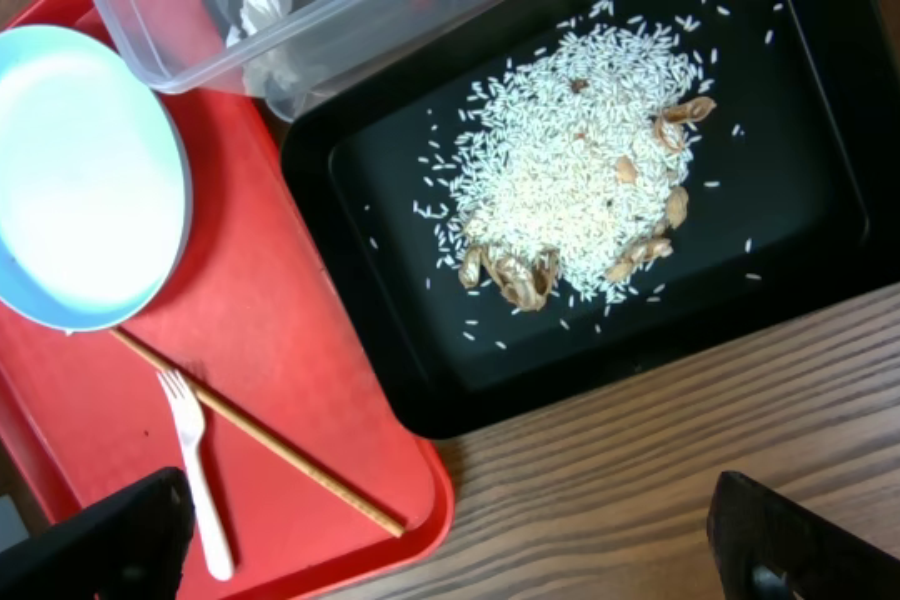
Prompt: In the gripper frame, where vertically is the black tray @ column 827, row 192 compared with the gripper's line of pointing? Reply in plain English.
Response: It's 0.9 cm up.

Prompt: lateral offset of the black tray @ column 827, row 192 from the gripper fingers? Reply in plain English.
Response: For the black tray @ column 827, row 192: 18.6 cm right.

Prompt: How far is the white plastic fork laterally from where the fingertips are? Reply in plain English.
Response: For the white plastic fork: 17.9 cm left.

